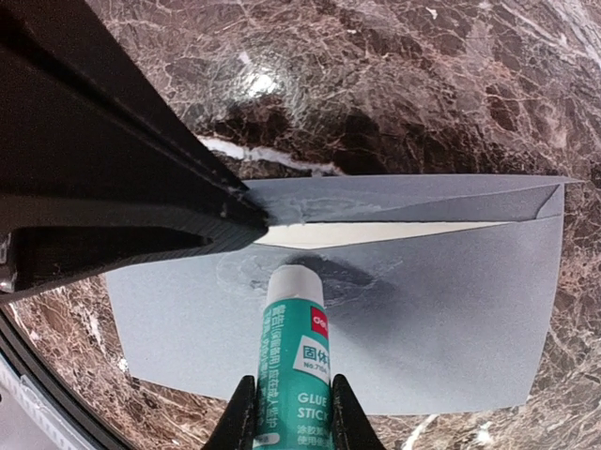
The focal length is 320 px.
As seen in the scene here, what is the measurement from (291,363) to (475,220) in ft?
0.282

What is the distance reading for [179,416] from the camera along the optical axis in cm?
16.2

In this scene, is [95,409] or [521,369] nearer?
[521,369]

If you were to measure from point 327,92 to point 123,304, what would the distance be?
0.149 m

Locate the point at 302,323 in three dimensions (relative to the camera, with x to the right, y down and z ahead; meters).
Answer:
(0.003, 0.031, 0.098)

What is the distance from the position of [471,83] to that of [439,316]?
9.5 cm

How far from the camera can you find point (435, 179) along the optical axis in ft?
0.368

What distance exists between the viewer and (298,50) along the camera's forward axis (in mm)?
118

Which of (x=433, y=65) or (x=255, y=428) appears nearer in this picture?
(x=255, y=428)

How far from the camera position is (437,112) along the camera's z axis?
11.0 cm

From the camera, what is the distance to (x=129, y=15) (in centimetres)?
13.4

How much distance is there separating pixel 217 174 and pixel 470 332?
11.9cm

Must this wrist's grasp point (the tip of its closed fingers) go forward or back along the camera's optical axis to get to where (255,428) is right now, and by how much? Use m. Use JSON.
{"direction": "back", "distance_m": 0.019}

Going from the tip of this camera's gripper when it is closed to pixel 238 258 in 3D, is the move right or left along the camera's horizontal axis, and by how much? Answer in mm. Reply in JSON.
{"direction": "left", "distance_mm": 23}

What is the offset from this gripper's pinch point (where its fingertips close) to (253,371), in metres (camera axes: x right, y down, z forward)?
(-0.019, 0.018, 0.049)

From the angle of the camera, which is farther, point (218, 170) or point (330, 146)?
point (330, 146)

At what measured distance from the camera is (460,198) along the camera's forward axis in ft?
0.365

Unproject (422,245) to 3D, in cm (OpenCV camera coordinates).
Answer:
(5.0, 0.8, 11.7)

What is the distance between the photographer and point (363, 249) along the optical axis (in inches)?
4.82

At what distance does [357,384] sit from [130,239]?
0.115 meters

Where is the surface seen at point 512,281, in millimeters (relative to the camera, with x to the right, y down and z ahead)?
(91, 23, 110)

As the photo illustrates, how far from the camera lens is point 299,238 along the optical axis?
127 mm

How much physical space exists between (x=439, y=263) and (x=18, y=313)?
11.97 inches

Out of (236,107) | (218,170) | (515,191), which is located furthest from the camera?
(236,107)

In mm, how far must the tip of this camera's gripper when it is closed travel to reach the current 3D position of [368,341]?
47

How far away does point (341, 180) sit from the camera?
0.120m

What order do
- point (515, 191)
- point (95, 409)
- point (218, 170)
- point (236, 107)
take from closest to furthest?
point (218, 170)
point (515, 191)
point (236, 107)
point (95, 409)
